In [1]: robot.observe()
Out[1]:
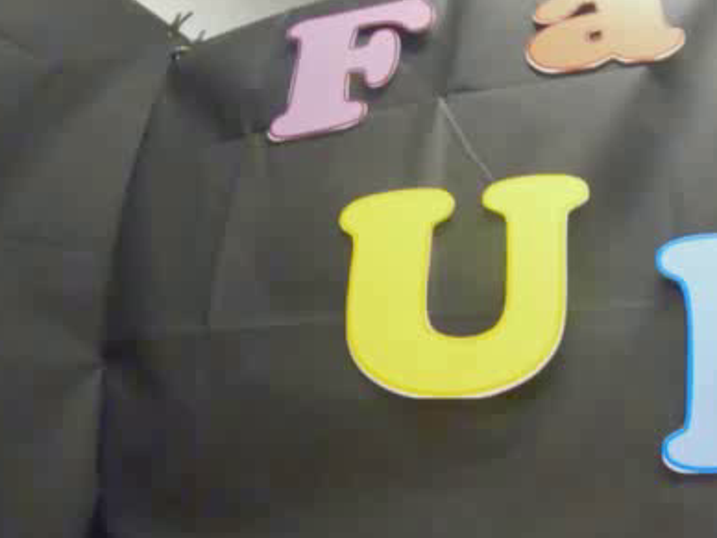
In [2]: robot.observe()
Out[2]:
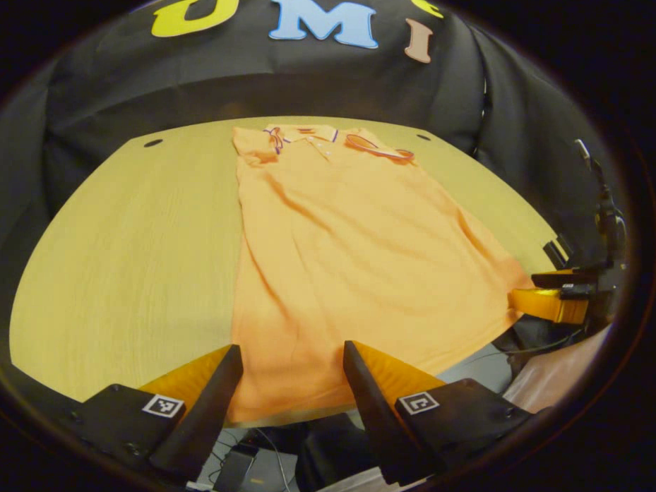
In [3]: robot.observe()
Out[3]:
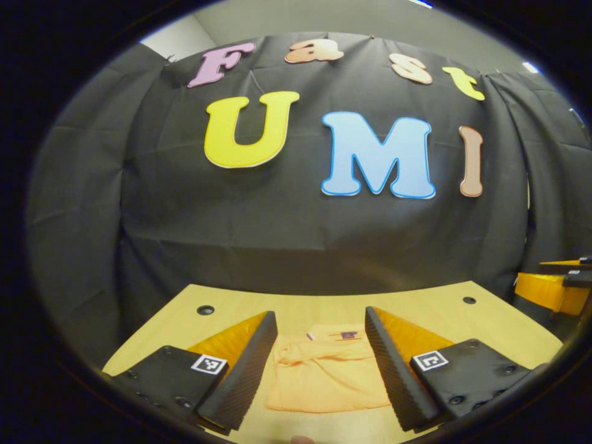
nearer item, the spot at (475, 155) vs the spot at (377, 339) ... the spot at (377, 339)
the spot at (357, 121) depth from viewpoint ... 52.1 cm
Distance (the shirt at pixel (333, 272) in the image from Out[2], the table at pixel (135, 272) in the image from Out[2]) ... 20.3 cm
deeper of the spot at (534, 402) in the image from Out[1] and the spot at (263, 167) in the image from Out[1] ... the spot at (263, 167) in the image from Out[1]
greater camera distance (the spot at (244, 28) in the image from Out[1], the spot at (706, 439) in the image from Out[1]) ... the spot at (244, 28) in the image from Out[1]
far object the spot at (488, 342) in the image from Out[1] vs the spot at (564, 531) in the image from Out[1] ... the spot at (488, 342) in the image from Out[1]
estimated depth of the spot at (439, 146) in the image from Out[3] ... 51.0 cm
